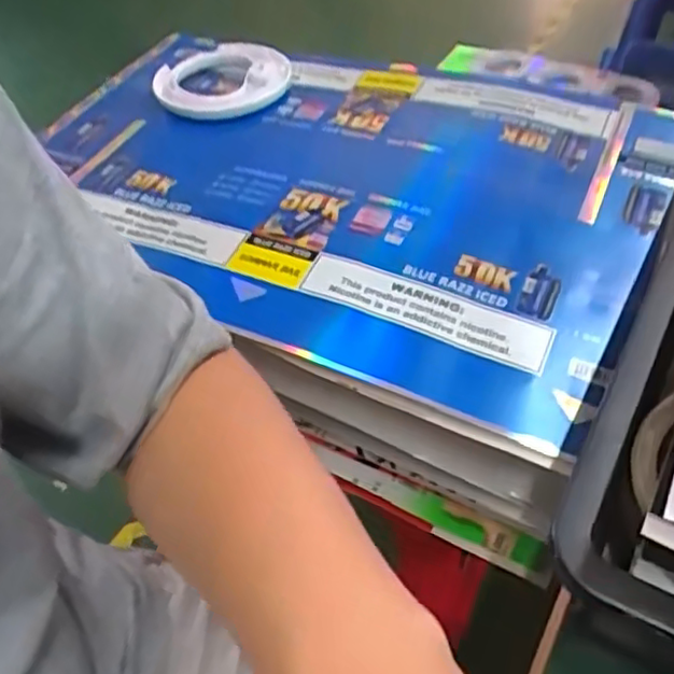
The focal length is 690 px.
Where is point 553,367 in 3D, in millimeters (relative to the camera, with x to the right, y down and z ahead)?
(142, 20, 454)

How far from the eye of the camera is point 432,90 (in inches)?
25.26

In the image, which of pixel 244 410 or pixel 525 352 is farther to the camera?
pixel 525 352

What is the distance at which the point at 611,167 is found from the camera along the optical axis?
1.828 ft

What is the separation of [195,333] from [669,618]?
23.8 cm

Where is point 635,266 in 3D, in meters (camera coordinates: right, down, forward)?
(0.220, -0.052, 0.510)

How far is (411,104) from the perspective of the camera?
2.078 feet

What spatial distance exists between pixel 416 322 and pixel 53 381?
259 millimetres

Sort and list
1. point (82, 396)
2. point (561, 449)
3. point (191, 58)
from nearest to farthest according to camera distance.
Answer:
point (82, 396) → point (561, 449) → point (191, 58)

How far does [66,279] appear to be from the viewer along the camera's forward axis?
0.281 metres

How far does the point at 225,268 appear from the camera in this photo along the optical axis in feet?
1.689

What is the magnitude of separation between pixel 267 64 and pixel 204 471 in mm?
493

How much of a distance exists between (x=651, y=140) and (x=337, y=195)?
0.275 m

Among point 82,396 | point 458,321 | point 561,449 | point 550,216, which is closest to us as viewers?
point 82,396

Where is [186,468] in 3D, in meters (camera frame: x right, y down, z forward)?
(-0.070, 0.061, 0.322)

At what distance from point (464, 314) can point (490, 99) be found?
0.259 metres

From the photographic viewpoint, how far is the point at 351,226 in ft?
1.757

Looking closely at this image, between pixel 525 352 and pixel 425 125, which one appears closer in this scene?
pixel 525 352

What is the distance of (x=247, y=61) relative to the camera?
0.692 meters

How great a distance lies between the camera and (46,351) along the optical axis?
0.286 m

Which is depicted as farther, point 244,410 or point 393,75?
point 393,75

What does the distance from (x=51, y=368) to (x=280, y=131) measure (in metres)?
0.415

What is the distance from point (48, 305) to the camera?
11.11 inches
